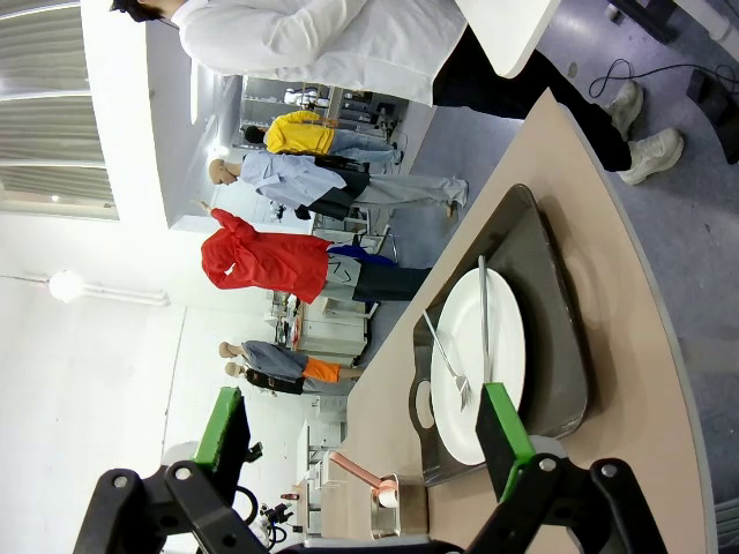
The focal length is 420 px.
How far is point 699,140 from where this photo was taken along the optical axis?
36.55 inches

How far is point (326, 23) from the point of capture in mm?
779

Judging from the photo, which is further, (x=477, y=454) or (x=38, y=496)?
(x=38, y=496)

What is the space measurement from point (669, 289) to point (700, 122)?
20.96 inches

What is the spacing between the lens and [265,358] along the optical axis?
4.199 meters

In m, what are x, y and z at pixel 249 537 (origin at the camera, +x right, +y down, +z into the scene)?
(-0.024, 0.051, 0.071)

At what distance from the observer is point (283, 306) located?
16.862 feet

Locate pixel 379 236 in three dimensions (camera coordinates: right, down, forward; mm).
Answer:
(88, -488, 4134)

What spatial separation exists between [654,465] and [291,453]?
5.170 m

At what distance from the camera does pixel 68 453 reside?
3767mm

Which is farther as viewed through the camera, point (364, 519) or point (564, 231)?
point (364, 519)

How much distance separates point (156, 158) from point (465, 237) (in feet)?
12.672

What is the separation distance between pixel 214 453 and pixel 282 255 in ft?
7.820

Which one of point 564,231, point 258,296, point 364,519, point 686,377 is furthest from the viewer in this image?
point 258,296

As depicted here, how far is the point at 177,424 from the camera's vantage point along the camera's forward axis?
4548 mm

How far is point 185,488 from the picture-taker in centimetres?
8.2

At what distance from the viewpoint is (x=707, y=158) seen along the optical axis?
2.964ft

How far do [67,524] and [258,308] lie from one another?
400.4 centimetres

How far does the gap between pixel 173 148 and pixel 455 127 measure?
9.210 ft

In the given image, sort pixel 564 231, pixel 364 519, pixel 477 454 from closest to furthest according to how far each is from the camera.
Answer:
pixel 564 231 < pixel 477 454 < pixel 364 519

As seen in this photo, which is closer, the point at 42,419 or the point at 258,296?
the point at 42,419

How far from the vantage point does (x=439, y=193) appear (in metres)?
2.509

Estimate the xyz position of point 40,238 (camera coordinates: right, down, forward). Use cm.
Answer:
(-431.0, -61.2, 423.0)
